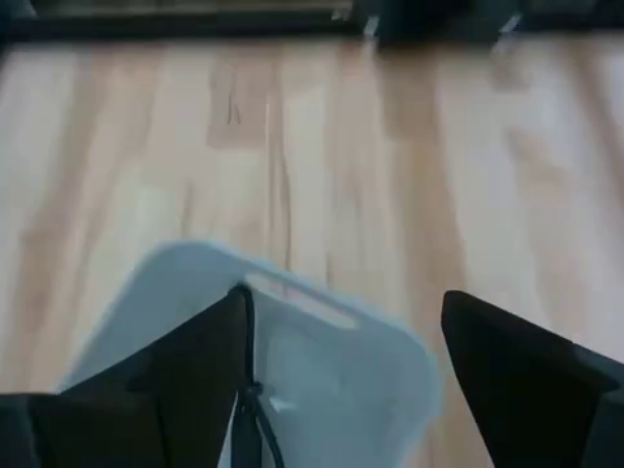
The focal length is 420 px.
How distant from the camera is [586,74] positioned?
0.334 m

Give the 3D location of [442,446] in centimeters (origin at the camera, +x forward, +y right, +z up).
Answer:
(22.7, 7.1, -11.5)

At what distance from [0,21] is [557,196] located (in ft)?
1.499

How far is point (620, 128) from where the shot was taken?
1.024 feet

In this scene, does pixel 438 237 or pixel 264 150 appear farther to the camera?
pixel 264 150

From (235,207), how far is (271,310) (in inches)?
3.11

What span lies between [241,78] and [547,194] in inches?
9.63

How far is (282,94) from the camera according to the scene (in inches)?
13.04

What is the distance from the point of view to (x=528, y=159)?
30.2 cm

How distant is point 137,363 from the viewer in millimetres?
68

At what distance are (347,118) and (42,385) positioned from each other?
267 millimetres

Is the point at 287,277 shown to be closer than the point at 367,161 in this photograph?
Yes

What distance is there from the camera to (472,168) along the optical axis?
300 mm

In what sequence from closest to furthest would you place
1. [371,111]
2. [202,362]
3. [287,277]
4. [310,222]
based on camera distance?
[202,362] < [287,277] < [310,222] < [371,111]

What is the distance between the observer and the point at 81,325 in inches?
10.06

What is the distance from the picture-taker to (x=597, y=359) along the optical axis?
68 millimetres

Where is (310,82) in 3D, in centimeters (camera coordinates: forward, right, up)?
(33.6, -0.2, 12.1)

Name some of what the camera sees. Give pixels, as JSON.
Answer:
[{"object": "thin dark cable", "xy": [252, 403]}]
